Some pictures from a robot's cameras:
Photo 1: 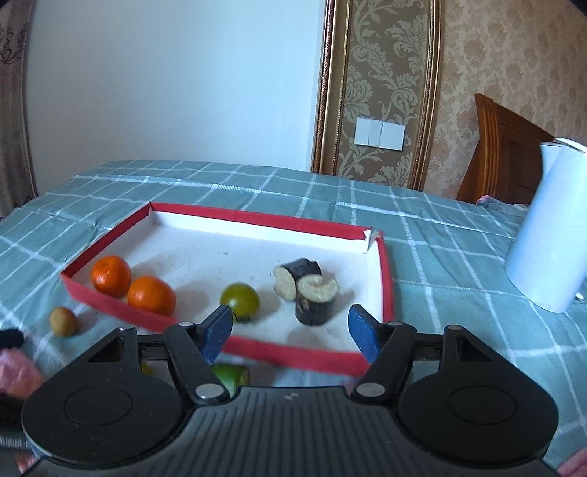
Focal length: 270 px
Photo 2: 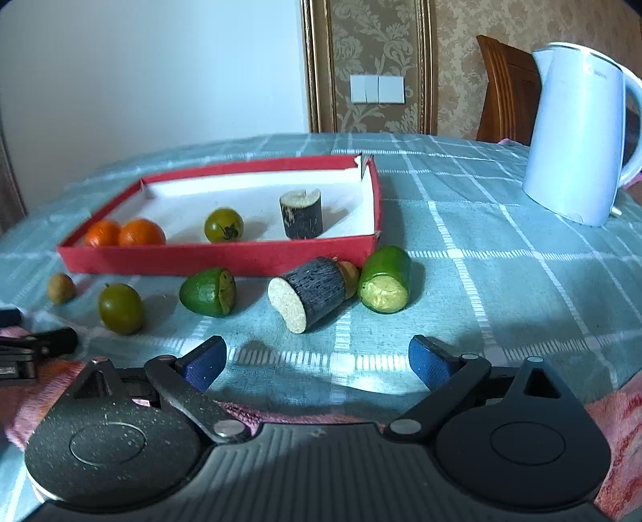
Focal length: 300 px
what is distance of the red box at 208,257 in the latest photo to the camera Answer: Roughly 20.6 cm from the viewpoint.
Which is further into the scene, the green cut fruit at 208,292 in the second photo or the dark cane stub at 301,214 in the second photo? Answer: I think the dark cane stub.
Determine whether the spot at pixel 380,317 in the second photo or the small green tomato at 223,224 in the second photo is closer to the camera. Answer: It looks like the spot at pixel 380,317 in the second photo is nearer.
